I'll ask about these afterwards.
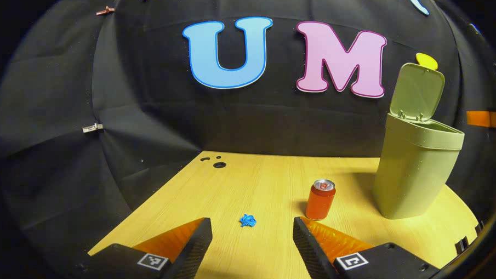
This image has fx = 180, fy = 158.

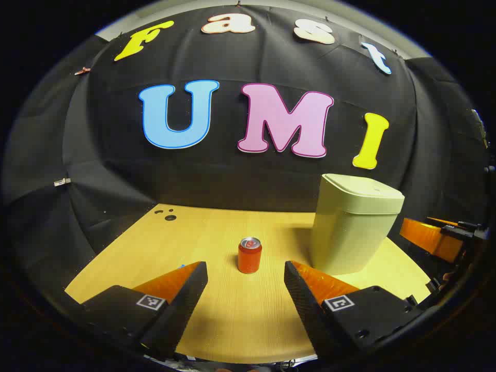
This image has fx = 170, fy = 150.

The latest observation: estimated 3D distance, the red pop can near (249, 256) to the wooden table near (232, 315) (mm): 177
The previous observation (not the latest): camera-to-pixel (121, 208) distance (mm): 604
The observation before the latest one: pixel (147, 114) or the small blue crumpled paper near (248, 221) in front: small blue crumpled paper near (248, 221)
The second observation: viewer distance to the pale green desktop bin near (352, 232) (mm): 291
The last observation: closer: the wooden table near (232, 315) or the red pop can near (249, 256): wooden table
